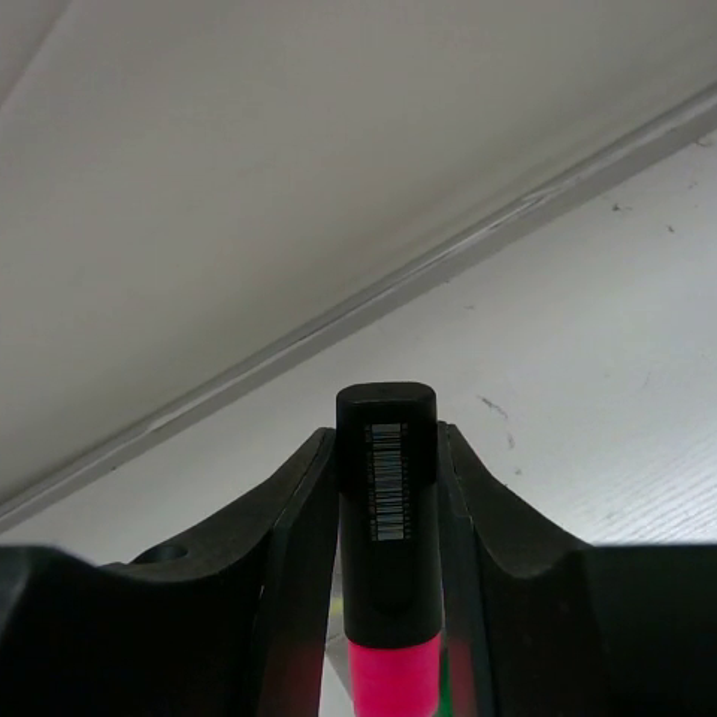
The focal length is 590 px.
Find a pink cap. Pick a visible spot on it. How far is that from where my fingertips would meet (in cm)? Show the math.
Where the fingertips would meet: at (389, 439), depth ≈ 14.9 cm
Pink cap: at (393, 680), depth ≈ 15.6 cm
Ahead = object depth − fingertip depth = 15.6 − 14.9 = 0.7 cm
Right of the fingertips ≈ 0.1 cm
Down from the fingertips ≈ 6.5 cm
Distance = √(ahead² + right² + down²) = √(0.7² + 0.1² + 6.5²) = 6.5 cm
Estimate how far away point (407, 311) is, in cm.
47.0
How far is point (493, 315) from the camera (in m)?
0.43
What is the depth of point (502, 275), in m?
0.45
